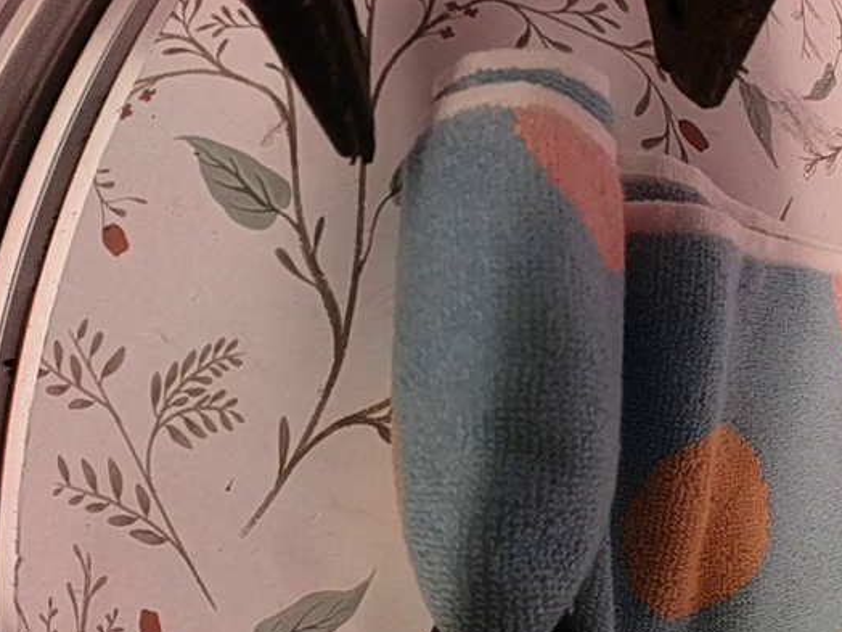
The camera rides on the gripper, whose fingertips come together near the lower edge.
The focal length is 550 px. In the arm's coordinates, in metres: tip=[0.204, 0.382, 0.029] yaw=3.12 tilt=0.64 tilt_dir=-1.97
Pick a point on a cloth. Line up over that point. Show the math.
Cloth: at (661, 389)
Going straight down, the gripper lands at: (479, 590)
Offset right in the picture ≈ 0.034 m
Offset up in the picture ≈ 0.044 m
Picture right, in the arm's axes = (cos(yaw), sin(yaw)) = (cos(3.12), sin(3.12)) = (-1.000, 0.022)
Picture up, in the arm's axes = (-sin(yaw), cos(yaw)) = (-0.022, -1.000)
Move = offset right * picture right + offset up * picture up = 0.034 * (-1.000, 0.022) + 0.044 * (-0.022, -1.000) = (-0.035, -0.043) m
New position = tip + move = (0.204, 0.382) + (-0.035, -0.043) = (0.169, 0.339) m
Length of the move = sqrt((-0.035)^2 + (-0.043)^2) = 0.055 m
Lined up before moving (within 0.02 m)? 0.055 >= 0.02, so no
